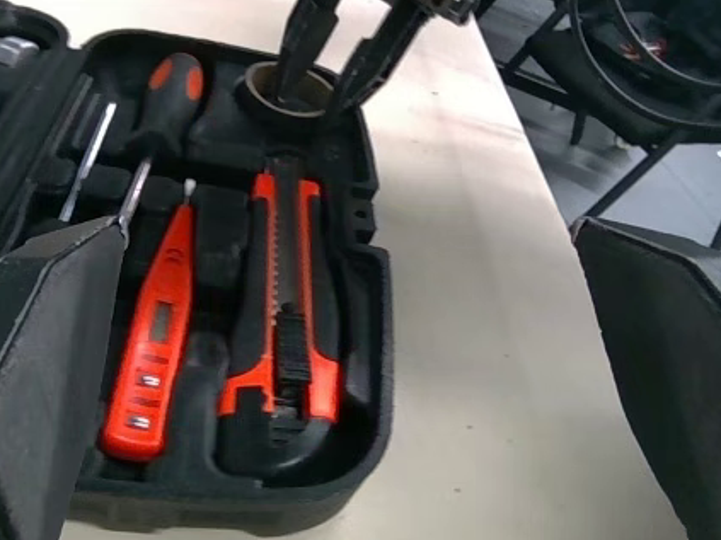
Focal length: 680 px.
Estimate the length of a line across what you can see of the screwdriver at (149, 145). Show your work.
Real size ≈ 2.1 cm
Edge pixels: (130, 139), (179, 155)
Size in pixels = sqrt((179 - 130)^2 + (155 - 139)^2) = 52 px
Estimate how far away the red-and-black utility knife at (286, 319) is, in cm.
22.4
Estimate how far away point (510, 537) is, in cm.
20.7
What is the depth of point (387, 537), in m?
0.201
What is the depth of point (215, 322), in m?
0.233
